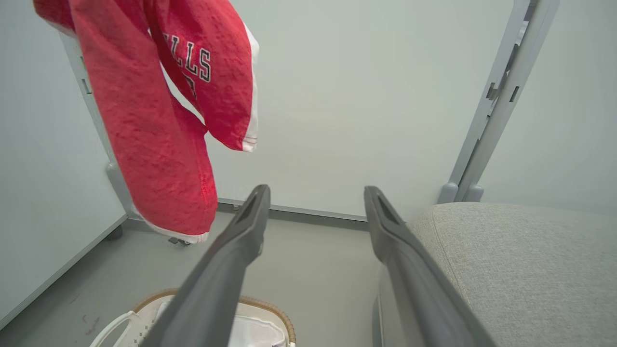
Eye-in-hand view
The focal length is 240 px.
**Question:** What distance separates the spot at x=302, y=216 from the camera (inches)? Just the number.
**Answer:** 33.9

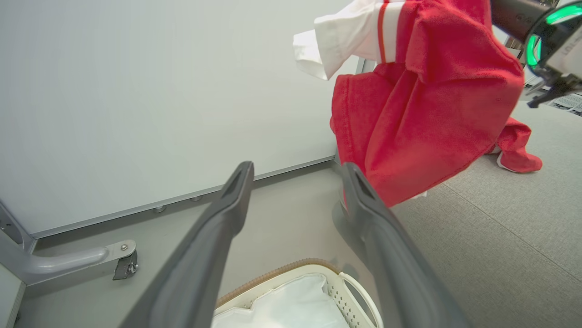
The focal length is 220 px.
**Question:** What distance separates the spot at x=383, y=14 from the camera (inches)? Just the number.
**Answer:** 6.1

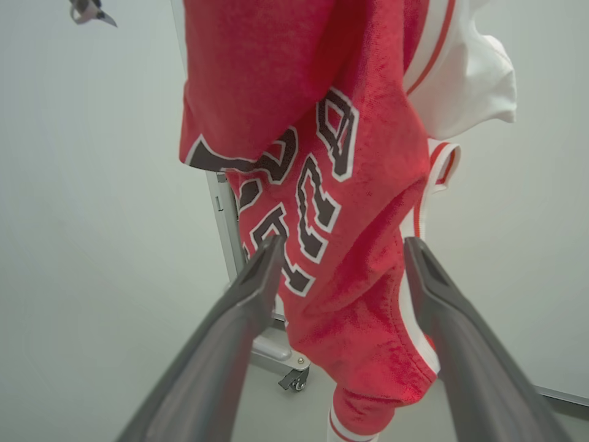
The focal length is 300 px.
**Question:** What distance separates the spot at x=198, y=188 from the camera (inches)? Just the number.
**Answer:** 26.5

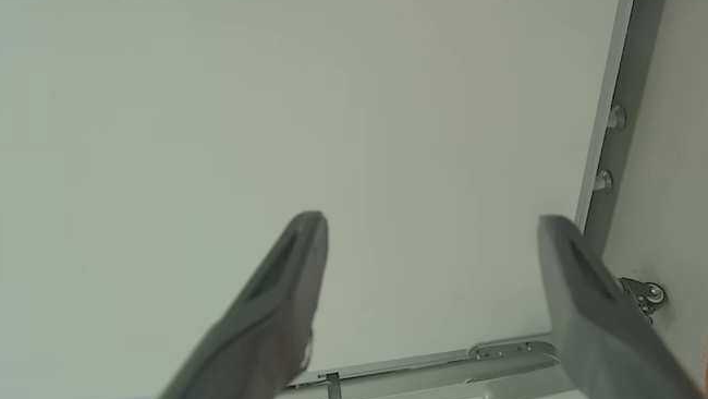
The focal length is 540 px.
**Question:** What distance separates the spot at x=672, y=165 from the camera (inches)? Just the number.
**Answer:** 26.6

